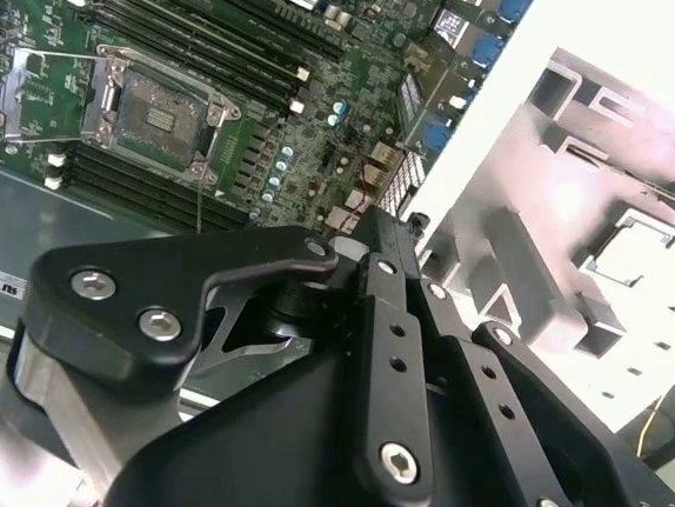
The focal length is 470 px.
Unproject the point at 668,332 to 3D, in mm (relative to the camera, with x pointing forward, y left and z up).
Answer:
(439, -322, -77)

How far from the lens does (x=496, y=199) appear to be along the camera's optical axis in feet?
1.219

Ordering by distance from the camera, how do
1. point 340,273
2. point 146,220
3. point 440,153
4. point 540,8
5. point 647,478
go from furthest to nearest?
point 146,220 → point 440,153 → point 540,8 → point 340,273 → point 647,478

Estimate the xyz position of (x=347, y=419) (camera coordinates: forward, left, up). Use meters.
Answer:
(0.073, -0.002, -0.026)

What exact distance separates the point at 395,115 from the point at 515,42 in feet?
0.554

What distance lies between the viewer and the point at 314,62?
1.025 feet

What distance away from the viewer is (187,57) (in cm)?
31.5

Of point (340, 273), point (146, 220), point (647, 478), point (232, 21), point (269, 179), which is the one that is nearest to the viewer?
point (647, 478)

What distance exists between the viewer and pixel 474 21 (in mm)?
202

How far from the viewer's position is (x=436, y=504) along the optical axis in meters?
0.069

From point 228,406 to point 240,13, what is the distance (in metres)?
0.293

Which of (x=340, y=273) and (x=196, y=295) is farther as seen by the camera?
(x=340, y=273)

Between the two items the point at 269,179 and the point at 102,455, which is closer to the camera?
the point at 102,455

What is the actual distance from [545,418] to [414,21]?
26.8 centimetres

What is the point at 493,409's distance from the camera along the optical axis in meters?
0.084

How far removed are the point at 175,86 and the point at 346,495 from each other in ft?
1.058

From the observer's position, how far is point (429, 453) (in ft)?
0.226

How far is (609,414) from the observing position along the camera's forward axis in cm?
50.1

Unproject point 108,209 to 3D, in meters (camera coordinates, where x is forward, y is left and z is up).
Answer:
(0.380, 0.185, 0.035)

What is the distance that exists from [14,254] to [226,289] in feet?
0.932

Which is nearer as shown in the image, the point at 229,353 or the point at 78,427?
the point at 78,427

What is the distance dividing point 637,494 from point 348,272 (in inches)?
3.04

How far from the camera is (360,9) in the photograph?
29.3cm
